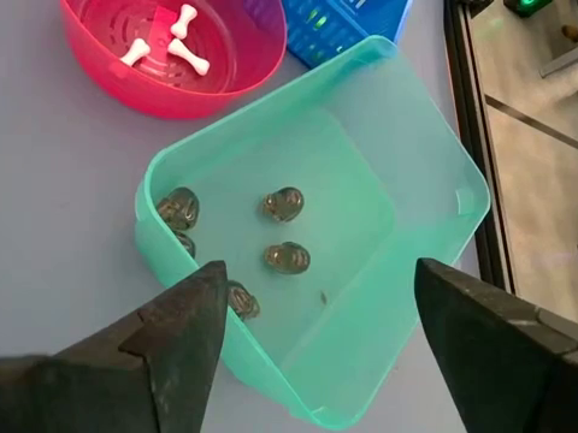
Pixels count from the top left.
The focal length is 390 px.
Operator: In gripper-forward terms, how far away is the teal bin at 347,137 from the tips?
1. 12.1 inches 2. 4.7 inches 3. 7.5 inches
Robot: 3
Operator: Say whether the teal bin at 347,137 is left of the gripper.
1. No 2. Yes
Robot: 1
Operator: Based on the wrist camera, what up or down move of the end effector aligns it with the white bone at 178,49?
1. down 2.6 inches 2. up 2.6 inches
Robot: 2
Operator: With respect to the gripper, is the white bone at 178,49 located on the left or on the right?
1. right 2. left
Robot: 2
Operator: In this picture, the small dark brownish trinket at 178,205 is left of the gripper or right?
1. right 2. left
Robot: 2
